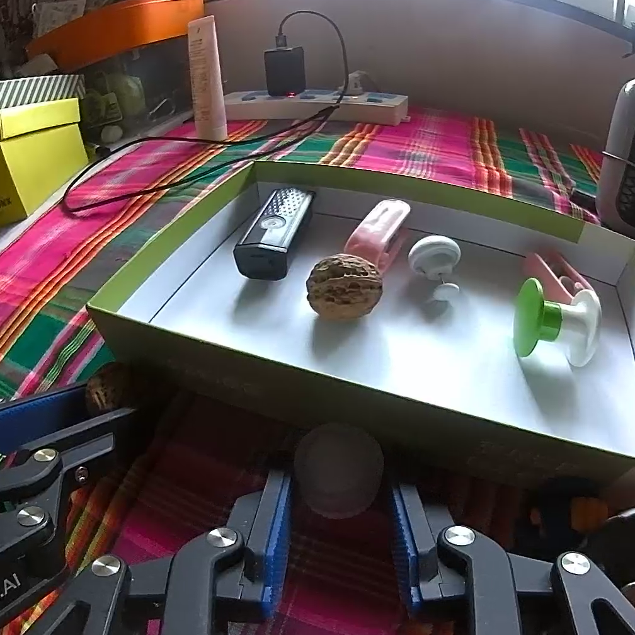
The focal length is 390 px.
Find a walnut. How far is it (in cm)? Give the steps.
Position in the image: (343, 285)
Edges: (307, 287), (382, 287)
Span in pixels = 382 − 307 = 75 px
True span ≈ 3.1 cm
Distance = focal length × true span / span in pixels = 390 × 3.1 / 75 = 16.1 cm
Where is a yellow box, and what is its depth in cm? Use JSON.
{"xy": [45, 160], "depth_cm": 29.6}
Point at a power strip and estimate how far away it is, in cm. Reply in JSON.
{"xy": [385, 109], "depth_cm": 35.6}
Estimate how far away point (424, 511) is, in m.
0.087
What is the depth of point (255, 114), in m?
0.401
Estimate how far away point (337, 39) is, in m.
0.421
